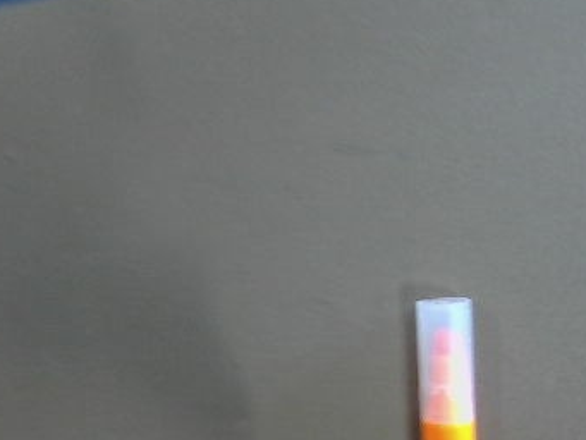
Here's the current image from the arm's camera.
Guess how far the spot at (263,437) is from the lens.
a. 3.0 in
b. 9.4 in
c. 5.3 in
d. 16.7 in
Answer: b
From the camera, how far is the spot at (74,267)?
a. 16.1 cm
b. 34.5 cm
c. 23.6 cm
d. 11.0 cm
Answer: c
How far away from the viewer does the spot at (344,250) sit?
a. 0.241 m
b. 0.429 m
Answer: a
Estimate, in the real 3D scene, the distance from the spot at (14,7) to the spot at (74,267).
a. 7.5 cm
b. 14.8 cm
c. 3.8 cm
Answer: a
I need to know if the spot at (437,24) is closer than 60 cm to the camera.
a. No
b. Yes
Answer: b
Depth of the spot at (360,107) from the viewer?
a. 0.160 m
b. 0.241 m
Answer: b
